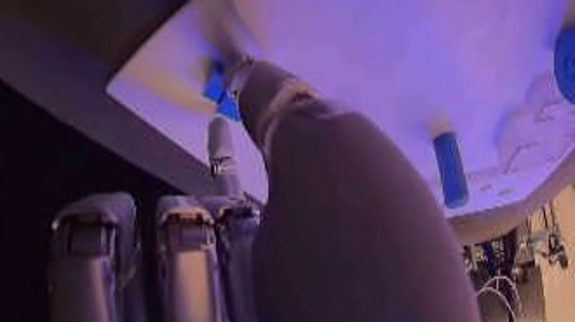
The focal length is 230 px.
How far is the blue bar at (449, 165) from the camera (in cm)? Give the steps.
Actual span ≈ 3.8 cm
Edge pixels: (443, 133), (458, 206)
Span in the image = sqrt((458 - 443)^2 + (206 - 133)^2) = 75 px
Depth = focal length * actual span / span in the image = 230 * 3.8 / 75 = 11.7 cm
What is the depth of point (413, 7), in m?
0.068
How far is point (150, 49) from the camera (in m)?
0.104
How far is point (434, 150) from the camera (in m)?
0.146
